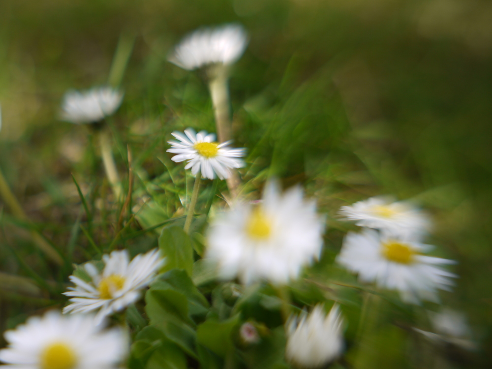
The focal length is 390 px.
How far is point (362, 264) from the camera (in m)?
0.08
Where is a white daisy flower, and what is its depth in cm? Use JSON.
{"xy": [266, 237], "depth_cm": 6.2}
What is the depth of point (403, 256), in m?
0.08
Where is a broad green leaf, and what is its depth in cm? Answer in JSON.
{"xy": [184, 289], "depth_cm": 8.1}
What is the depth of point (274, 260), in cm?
6.0
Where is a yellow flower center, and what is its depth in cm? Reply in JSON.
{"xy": [398, 252], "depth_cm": 8.2}
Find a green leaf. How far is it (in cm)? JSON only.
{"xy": [171, 317], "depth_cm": 7.8}
